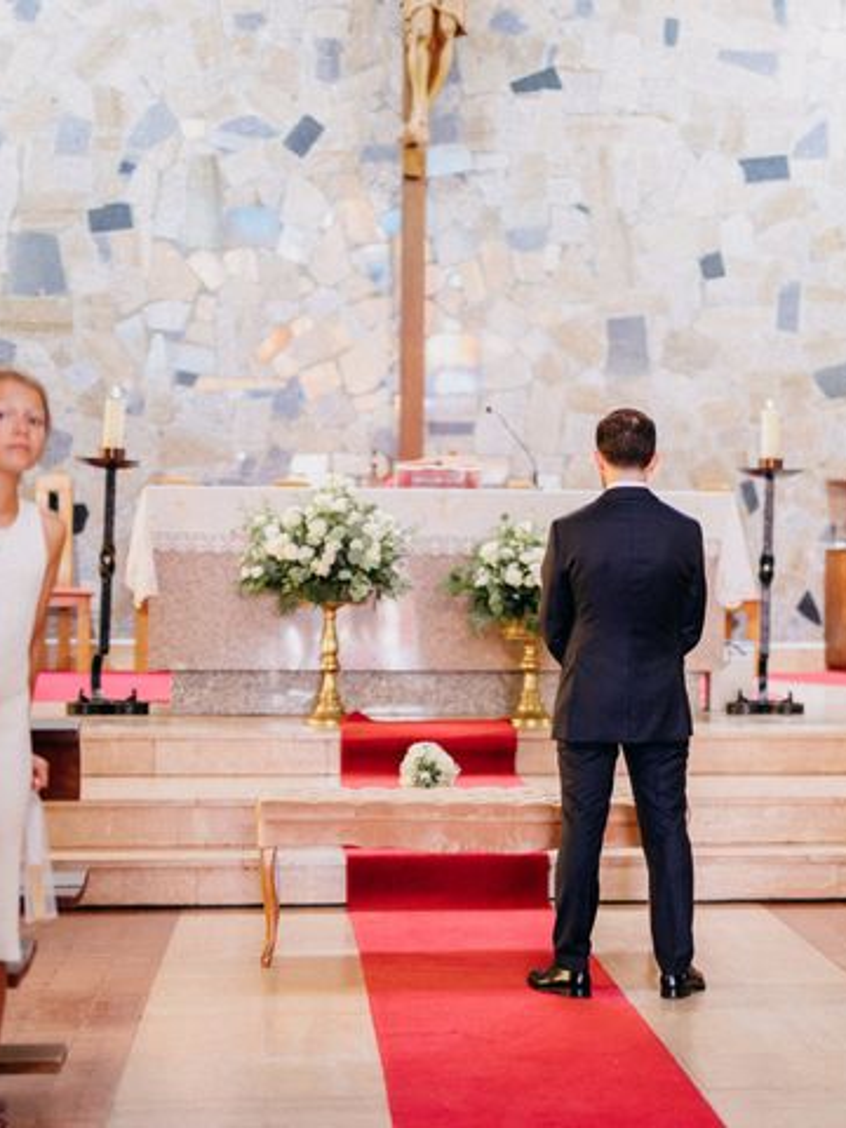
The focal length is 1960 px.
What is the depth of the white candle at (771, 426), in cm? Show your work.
Edges: (769, 399), (769, 462)
Real span ≈ 29.0 cm
Apparent span = 462 − 399 = 63 px
Distance = focal length × real span ÷ apparent span = 1960 × 29.0 ÷ 63 = 902.2 cm
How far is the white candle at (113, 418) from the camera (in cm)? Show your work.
Edges: (115, 385), (113, 450)
Real span ≈ 28.9 cm
Apparent span = √((115 − 113)² + (450 − 385)²) = 65 px
Distance = focal length × real span ÷ apparent span = 1960 × 28.9 ÷ 65 = 871.4 cm
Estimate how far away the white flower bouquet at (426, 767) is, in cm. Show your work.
Edges: (399, 768), (460, 768)
Real span ≈ 21.2 cm
Apparent span = 460 − 399 = 61 px
Distance = focal length × real span ÷ apparent span = 1960 × 21.2 ÷ 61 = 681.2 cm
